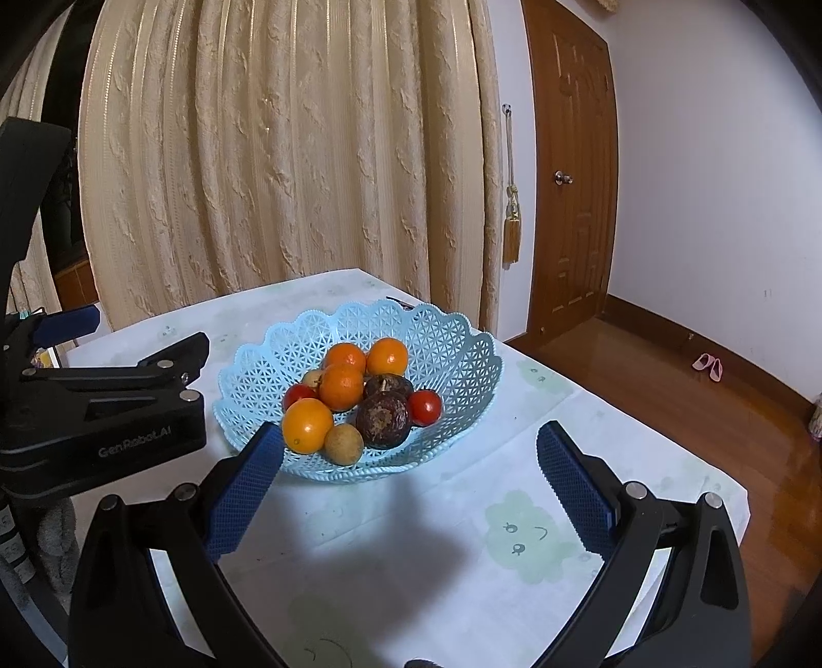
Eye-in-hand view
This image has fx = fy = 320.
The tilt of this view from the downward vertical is 62°.
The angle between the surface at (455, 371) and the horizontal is 47°.
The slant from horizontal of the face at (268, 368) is 53°.
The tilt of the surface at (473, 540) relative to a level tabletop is 0°.
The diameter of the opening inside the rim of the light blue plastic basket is 204 millimeters.
